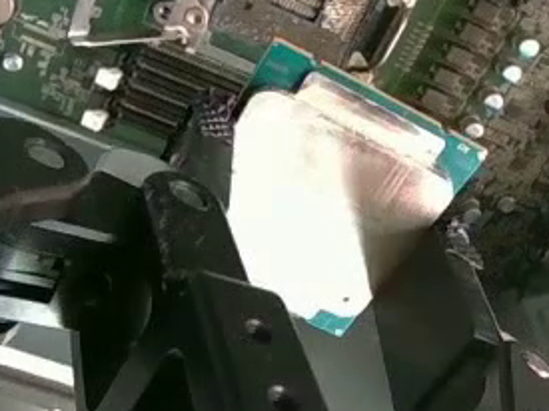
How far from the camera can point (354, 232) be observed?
150 mm

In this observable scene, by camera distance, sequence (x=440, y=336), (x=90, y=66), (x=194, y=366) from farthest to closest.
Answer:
(x=90, y=66) → (x=440, y=336) → (x=194, y=366)

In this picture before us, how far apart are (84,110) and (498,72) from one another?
17.7 cm

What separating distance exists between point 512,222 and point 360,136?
0.838 ft

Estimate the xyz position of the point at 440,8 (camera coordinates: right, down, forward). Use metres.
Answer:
(0.066, -0.078, 0.321)

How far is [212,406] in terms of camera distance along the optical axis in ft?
0.25

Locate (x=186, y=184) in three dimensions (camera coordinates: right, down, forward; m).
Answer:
(-0.013, -0.003, 0.118)

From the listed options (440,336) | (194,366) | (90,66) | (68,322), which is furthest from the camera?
(90,66)

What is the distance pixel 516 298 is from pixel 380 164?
0.23 meters

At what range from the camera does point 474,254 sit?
0.479ft

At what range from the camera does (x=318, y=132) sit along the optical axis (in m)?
0.14

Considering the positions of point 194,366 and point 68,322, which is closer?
point 194,366

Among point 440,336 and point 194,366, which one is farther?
point 440,336

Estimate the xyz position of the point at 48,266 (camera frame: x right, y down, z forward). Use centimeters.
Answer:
(-3.0, 0.8, 10.3)

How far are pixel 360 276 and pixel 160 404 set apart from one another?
0.07 metres

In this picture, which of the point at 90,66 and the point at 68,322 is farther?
the point at 90,66

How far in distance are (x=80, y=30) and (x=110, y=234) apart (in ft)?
0.78

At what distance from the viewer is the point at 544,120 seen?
1.134 ft

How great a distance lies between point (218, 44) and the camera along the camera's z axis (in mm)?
329

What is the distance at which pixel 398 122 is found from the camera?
14.0cm

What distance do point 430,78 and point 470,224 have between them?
78 mm

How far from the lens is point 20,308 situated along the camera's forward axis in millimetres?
103

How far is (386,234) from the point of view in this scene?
15.1 cm
